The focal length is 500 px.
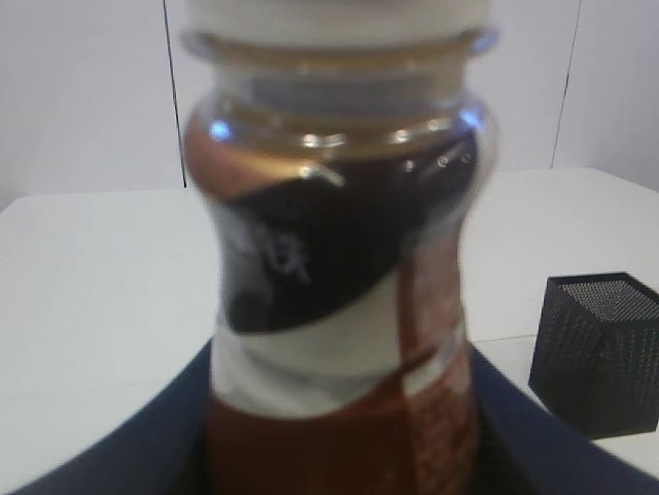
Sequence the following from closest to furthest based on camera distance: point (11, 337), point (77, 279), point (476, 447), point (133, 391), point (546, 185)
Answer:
point (476, 447), point (133, 391), point (11, 337), point (77, 279), point (546, 185)

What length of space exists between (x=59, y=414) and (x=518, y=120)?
0.97 metres

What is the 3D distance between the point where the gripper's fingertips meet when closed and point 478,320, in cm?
47.3

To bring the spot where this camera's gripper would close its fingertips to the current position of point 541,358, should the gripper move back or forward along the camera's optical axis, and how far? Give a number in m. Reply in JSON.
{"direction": "forward", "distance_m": 0.310}

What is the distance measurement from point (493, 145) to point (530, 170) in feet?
0.47

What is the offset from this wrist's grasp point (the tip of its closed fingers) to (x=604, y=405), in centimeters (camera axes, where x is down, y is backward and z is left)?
(9.9, -26.1, -20.3)

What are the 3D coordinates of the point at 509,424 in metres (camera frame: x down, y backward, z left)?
(0.030, -0.078, -0.027)

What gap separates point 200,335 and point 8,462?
0.20m

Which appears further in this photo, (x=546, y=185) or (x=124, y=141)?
(x=546, y=185)

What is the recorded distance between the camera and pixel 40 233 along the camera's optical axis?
78.6 cm

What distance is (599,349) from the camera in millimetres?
363

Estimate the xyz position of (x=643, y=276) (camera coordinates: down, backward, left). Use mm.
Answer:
(59, -660, -403)

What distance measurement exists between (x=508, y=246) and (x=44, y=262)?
0.65 meters

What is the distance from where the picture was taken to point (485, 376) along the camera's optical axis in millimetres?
93

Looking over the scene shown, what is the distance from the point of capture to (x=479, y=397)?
87 mm

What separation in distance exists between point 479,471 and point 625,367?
1.132 feet

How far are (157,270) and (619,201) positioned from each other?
815 millimetres

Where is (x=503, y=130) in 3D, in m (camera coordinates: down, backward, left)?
(-0.210, -1.066, -0.361)

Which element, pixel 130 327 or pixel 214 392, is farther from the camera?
pixel 130 327

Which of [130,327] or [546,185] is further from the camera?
[546,185]

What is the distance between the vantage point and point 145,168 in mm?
957

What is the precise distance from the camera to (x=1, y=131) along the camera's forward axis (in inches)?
34.86

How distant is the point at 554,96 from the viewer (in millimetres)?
1062

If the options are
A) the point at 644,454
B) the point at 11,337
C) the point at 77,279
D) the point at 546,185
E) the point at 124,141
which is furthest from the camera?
the point at 546,185

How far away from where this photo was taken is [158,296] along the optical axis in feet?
2.00

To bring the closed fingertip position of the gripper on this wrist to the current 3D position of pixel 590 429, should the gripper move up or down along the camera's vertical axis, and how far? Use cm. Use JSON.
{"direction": "down", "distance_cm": 12.0}

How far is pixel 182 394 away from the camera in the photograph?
0.09 metres
